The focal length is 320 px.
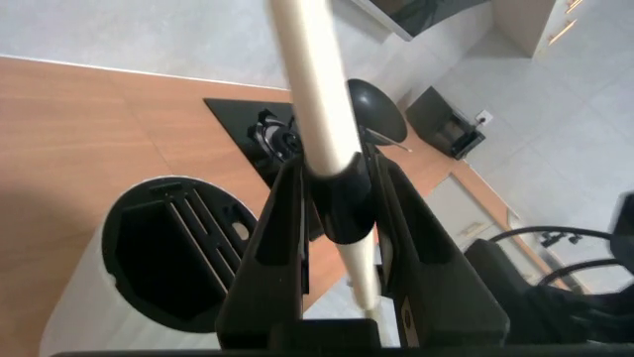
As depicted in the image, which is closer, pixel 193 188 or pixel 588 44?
pixel 193 188

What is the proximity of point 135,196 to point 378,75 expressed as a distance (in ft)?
4.213

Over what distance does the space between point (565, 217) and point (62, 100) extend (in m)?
2.070

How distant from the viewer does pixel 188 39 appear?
2.176 ft

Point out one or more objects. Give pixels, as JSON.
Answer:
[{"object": "black band", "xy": [343, 202]}]

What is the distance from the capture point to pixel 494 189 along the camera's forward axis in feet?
5.933

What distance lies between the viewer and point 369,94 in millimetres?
1118

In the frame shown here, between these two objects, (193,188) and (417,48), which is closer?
(193,188)

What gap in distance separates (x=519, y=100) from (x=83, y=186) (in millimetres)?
1956

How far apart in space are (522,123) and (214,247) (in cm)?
191.6

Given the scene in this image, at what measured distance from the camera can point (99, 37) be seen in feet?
1.842

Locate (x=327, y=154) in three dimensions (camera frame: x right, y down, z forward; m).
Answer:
(0.003, -0.007, 0.091)

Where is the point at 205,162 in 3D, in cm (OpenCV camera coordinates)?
(-21.5, -3.6, 62.1)

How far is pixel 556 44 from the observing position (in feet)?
5.302

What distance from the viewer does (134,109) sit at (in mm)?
591

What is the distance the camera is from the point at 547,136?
1668 millimetres

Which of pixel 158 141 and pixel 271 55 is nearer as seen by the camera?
pixel 158 141

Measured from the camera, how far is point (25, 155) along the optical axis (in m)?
0.416
